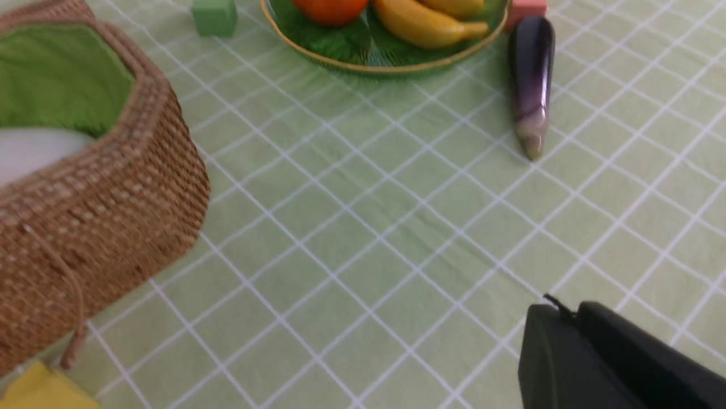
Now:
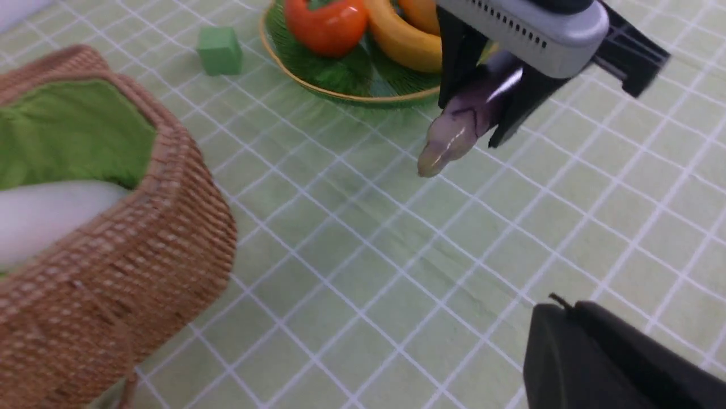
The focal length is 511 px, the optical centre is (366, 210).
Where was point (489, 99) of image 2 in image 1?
moved
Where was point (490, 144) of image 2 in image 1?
moved
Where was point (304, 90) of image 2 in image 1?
[298, 56]
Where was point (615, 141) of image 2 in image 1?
[612, 130]
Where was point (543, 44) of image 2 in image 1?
moved
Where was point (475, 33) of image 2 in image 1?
moved
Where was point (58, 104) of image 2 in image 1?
[32, 46]
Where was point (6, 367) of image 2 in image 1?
out of view
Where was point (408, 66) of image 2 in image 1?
[407, 37]
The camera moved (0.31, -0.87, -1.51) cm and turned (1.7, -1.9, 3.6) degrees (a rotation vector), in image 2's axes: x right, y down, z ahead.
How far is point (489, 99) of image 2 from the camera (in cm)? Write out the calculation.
Same point in image 1: it moved, so can't triangulate
Estimated depth ≈ 31.1 cm
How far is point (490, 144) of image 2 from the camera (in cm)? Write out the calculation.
Same point in image 1: it moved, so can't triangulate
Estimated depth ≈ 34.2 cm
